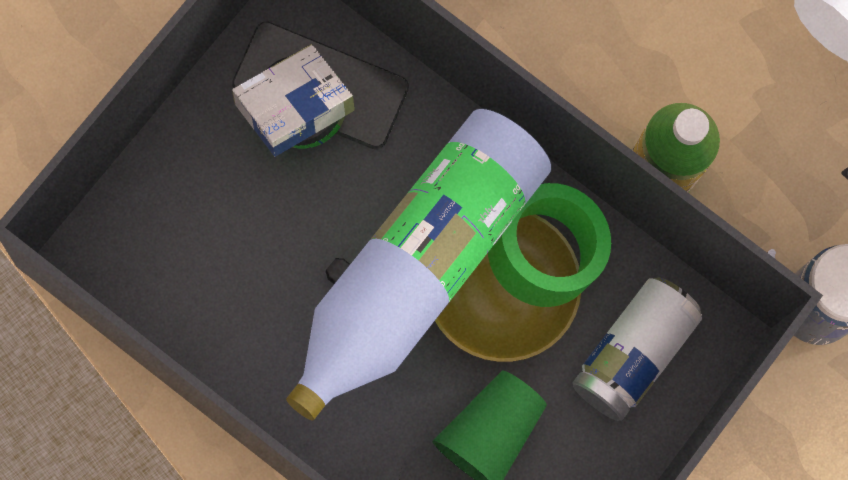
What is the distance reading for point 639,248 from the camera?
2.117m

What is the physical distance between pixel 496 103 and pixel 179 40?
0.304 m

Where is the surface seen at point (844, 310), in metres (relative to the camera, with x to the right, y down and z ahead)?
(0.374, 0.063, 1.985)

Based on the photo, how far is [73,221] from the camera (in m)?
2.091

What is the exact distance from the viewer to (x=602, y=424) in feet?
6.827

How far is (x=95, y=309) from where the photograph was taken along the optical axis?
75.06 inches

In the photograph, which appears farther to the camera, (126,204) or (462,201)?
(126,204)

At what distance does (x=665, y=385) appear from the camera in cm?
209.2

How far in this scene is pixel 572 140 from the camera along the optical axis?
2029 mm

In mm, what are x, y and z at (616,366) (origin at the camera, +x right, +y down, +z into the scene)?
(175, 115, 2030)

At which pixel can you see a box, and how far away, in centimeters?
(293, 100), 202.8 centimeters

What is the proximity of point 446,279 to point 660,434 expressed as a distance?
29.5cm

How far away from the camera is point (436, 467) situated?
2.060 metres

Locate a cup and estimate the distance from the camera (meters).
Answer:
(492,428), 2.000 meters

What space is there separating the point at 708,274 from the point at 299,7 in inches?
18.36

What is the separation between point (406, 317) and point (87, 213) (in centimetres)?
36.6

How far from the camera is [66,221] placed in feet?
6.857

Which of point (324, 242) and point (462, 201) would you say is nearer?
point (462, 201)
